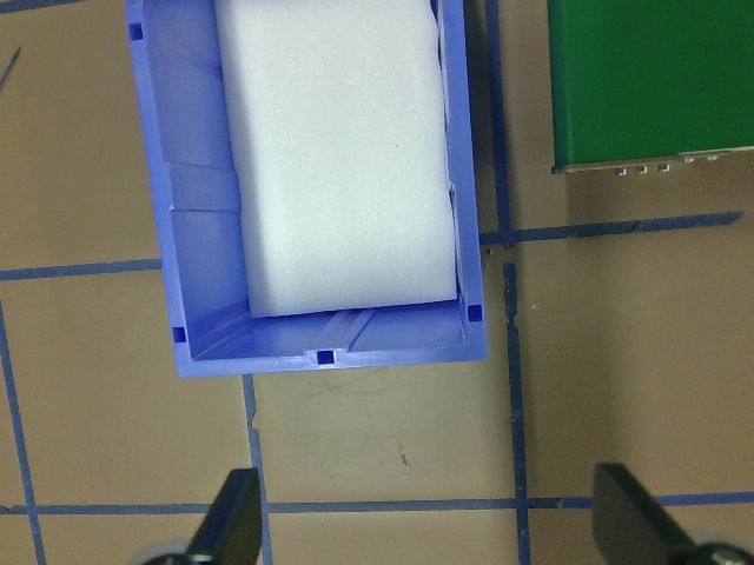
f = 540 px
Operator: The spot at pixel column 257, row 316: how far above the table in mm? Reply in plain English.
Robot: It's 39 millimeters up.
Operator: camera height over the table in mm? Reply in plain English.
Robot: It's 465 millimeters up.
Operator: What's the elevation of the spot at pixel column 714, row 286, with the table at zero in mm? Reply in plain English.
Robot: It's 0 millimeters up.
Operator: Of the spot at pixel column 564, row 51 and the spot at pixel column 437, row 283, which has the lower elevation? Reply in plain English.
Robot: The spot at pixel column 437, row 283 is lower.
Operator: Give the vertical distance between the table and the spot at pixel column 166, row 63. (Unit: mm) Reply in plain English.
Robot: Its height is 115 millimeters.
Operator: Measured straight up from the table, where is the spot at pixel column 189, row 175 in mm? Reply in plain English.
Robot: It's 107 millimeters up.
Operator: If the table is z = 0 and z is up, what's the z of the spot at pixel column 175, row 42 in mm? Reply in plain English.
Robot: Its height is 100 millimeters.
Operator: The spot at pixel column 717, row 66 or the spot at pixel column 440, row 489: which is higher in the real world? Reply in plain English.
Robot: It's the spot at pixel column 717, row 66.
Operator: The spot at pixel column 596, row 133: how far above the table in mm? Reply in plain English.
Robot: Its height is 70 millimeters.
